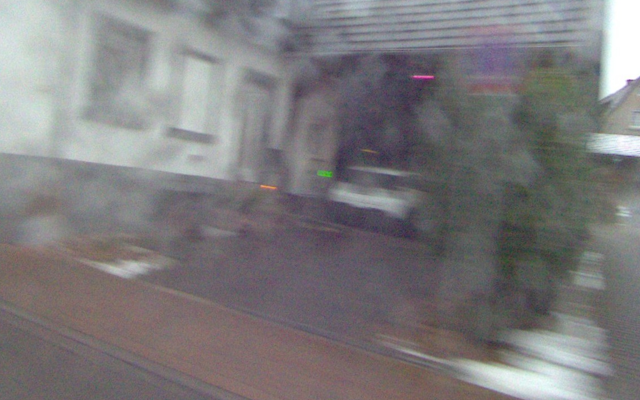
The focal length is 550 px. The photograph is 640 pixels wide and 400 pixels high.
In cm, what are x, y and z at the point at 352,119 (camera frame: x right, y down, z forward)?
(92, -223, 1596)

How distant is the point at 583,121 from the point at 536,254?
1.26 meters

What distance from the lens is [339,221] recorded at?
42.9 feet

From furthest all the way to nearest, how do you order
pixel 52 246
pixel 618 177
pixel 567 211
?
pixel 618 177, pixel 52 246, pixel 567 211

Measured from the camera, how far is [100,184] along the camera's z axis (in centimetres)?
892

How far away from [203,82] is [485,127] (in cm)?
719

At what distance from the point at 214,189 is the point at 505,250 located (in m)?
7.44

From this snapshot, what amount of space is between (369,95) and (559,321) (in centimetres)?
1093

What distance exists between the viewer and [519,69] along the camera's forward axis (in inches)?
190

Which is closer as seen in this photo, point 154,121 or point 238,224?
point 154,121

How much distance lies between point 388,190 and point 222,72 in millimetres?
4409

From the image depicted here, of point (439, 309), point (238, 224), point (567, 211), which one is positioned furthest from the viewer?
point (238, 224)

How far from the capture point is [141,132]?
9.64 metres

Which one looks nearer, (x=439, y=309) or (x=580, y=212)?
(x=580, y=212)

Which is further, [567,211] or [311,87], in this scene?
[311,87]

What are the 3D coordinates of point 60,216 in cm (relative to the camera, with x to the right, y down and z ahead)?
(-397, 24, 835)

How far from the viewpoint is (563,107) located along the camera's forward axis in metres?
5.04

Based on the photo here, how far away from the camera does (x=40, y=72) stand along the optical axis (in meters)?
7.94

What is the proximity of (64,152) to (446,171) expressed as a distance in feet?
19.5

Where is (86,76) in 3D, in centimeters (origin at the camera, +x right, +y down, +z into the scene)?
(-366, -187, 854)

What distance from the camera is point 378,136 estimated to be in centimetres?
1747

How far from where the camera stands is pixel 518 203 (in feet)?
16.1

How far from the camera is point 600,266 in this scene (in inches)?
482
